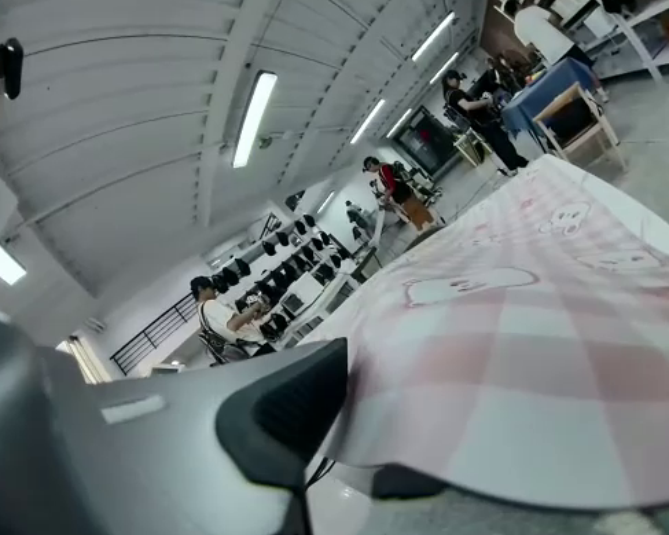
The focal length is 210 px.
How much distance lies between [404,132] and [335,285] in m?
4.69

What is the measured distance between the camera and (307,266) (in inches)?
126.87

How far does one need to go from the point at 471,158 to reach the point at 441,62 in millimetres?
2550

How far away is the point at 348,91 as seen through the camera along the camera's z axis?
2.84 metres

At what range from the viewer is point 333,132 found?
3775mm

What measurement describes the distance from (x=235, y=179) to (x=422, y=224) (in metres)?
3.03

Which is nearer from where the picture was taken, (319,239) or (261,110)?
(261,110)

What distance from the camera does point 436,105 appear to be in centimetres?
377.1

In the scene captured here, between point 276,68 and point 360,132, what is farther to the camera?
point 360,132

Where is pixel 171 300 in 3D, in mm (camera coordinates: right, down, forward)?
(-5776, 1300, 6491)

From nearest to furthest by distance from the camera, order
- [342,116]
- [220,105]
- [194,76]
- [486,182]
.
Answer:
[194,76]
[220,105]
[486,182]
[342,116]

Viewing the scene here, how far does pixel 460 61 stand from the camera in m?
3.08

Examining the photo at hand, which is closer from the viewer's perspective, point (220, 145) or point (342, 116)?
point (220, 145)

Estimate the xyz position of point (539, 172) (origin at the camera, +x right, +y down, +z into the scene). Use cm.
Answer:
(48.3, -21.1, 32.1)

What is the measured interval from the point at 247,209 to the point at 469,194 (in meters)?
3.94

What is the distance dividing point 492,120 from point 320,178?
3.66m

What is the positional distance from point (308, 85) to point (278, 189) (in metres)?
2.21

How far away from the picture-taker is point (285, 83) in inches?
75.44

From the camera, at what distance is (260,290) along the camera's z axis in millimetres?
2655

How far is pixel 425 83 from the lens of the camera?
351.4 centimetres

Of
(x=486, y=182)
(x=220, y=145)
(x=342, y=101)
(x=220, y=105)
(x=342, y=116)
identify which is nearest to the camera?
(x=220, y=105)

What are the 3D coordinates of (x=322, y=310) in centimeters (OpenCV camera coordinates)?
(-10.6, 36.0, 175.7)

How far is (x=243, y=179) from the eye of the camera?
310.1cm
